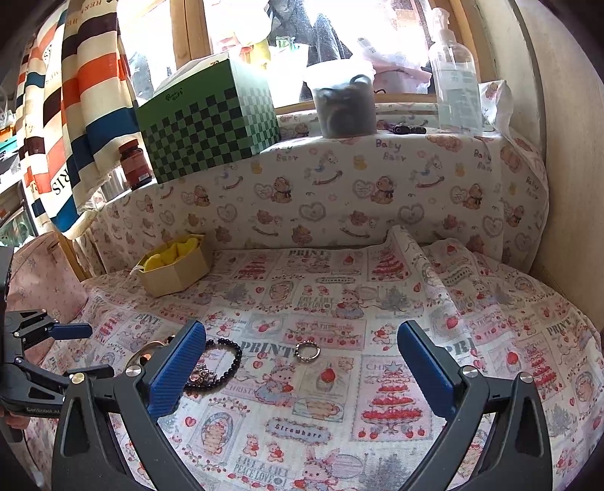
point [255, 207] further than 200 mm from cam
Yes.

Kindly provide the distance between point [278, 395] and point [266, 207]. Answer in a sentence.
It's about 245 mm.

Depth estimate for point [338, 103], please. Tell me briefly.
About 241 mm from the camera.

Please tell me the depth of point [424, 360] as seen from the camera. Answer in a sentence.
Point [424, 360] sits about 76 mm away.

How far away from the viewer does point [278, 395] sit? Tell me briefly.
About 150 mm.

